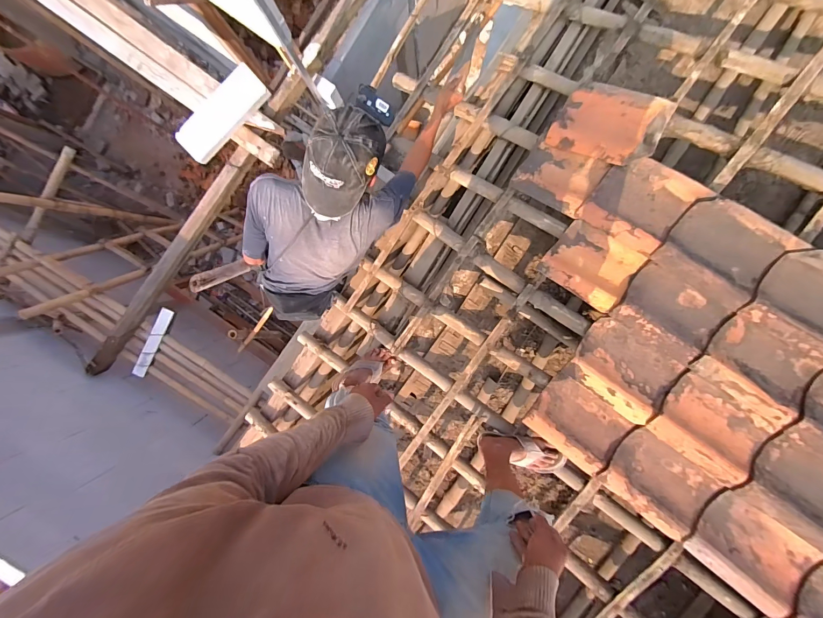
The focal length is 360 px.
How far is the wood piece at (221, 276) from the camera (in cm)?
127.5
